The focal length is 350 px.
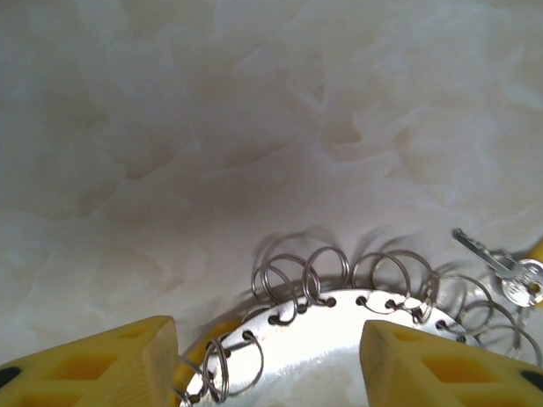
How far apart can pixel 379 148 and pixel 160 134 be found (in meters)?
0.080

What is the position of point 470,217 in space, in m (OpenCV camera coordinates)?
(0.077, 0.005, 0.134)

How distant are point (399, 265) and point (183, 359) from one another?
3.61 inches

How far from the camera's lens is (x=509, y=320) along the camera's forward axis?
0.453 feet

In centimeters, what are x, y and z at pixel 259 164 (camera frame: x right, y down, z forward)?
(-0.5, -1.4, 12.8)

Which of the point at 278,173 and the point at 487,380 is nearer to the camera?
the point at 487,380

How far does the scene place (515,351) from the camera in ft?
0.465

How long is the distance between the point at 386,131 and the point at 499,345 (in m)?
0.101

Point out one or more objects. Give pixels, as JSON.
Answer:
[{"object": "big flat grey metal keyring", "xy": [329, 351]}]

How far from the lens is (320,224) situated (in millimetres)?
132

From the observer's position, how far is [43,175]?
12.6cm

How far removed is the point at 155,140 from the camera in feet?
0.411

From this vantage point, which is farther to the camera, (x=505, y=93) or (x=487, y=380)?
(x=505, y=93)

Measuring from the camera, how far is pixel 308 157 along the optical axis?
12.8 centimetres

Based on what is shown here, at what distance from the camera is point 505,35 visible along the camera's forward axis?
124mm

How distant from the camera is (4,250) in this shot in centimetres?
12.9

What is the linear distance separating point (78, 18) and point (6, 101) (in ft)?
0.130
